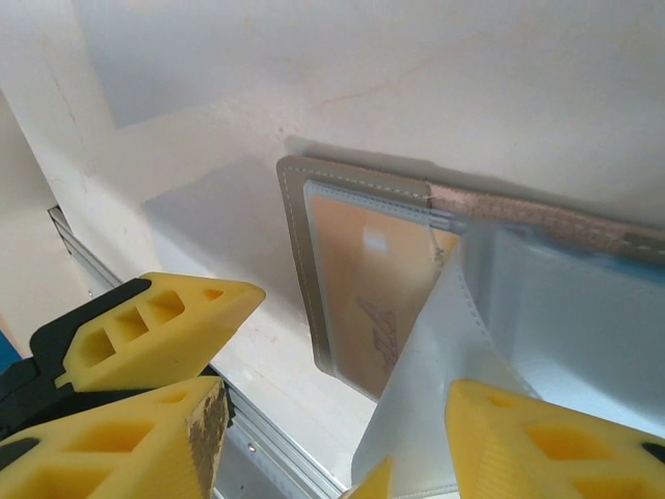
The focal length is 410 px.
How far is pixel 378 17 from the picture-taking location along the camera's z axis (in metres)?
0.097

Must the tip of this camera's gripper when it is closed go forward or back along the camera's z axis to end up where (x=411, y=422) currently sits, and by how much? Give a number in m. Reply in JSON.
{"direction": "forward", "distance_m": 0.020}

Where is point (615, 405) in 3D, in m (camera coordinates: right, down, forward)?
(0.072, 0.039, 0.102)

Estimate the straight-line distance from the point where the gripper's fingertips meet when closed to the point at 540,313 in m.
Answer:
0.057

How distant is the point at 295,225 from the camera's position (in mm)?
163

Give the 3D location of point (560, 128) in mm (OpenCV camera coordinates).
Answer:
(46, -24, 82)

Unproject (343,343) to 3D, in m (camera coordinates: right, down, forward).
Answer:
(0.006, 0.042, 0.181)

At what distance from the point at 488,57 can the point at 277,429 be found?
302 millimetres

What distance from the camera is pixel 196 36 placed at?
0.150 metres

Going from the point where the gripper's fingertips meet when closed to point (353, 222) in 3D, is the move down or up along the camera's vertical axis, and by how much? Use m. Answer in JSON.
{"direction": "up", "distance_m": 0.043}

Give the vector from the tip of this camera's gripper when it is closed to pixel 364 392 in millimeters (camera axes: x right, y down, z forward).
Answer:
(14, 33, 97)

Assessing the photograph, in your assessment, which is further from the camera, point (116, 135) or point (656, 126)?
point (116, 135)

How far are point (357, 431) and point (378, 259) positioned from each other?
0.121 metres

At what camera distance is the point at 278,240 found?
17.8 cm

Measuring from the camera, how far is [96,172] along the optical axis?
33.1 centimetres

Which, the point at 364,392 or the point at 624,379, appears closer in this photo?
the point at 624,379

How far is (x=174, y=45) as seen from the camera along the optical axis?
16.3cm

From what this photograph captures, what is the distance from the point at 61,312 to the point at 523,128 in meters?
0.734

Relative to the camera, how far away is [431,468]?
114 millimetres

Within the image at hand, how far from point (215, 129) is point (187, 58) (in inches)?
1.12

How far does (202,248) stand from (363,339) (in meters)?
0.125

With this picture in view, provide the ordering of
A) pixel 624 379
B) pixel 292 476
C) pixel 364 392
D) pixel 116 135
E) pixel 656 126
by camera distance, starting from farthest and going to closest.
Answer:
pixel 292 476, pixel 116 135, pixel 364 392, pixel 624 379, pixel 656 126

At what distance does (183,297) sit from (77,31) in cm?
18.4

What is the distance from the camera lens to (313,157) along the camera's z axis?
13.8 cm

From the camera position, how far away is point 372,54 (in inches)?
4.07

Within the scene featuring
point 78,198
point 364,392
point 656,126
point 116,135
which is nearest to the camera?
point 656,126

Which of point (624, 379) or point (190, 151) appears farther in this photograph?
point (190, 151)
